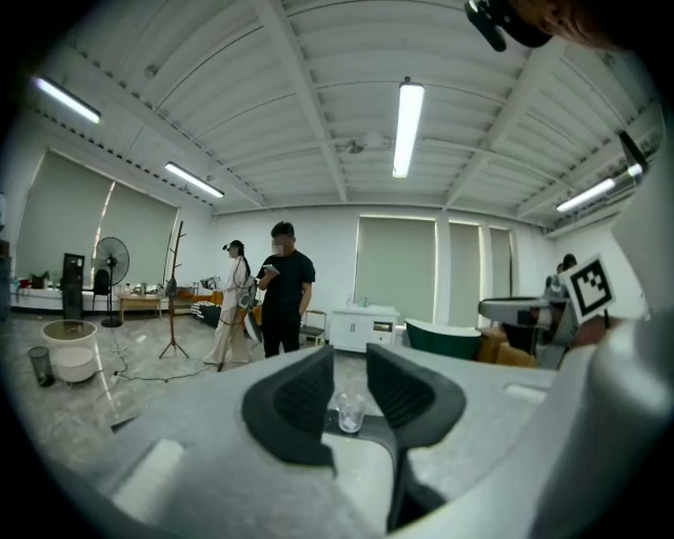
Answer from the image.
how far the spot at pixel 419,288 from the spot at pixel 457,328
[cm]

approx. 91.9 cm

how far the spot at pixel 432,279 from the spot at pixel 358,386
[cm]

approx. 212.4 cm

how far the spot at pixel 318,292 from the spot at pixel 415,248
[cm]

approx. 192.0 cm

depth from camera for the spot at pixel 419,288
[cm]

approx. 265.5 cm

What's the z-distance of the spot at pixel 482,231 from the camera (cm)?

approx. 248.5 cm

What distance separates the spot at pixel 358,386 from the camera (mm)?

approx. 1489 mm

